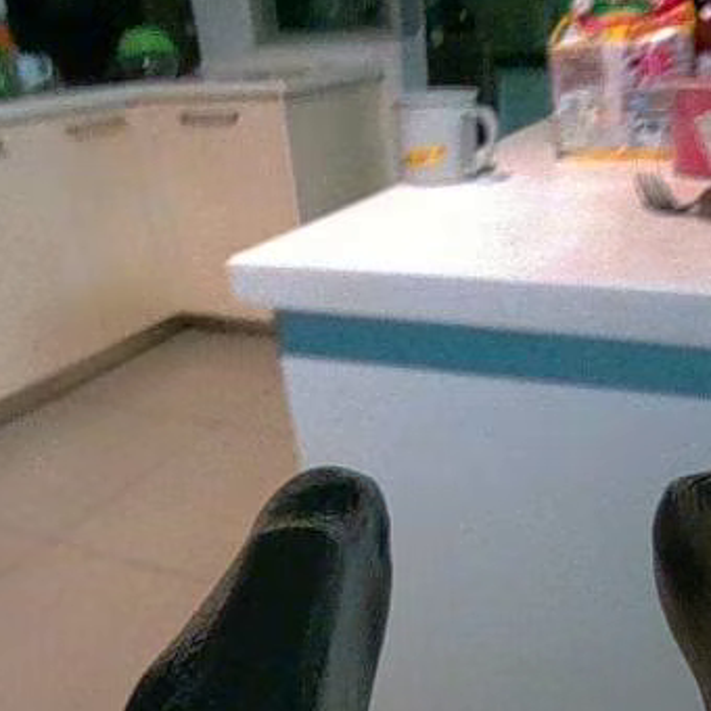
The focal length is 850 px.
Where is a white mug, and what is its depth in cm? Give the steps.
Pixel: (444, 120)
Opposite edges: (399, 138), (495, 131)
Size in the image = √((495 - 399)² + (138 - 131)²) = 96 px
Physical size ≈ 9.3 cm
Depth = focal length · physical size / size in the image = 850 · 9.3 / 96 = 82.3 cm
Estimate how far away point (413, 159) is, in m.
0.79
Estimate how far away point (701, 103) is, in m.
0.72
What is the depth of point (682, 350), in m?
0.51
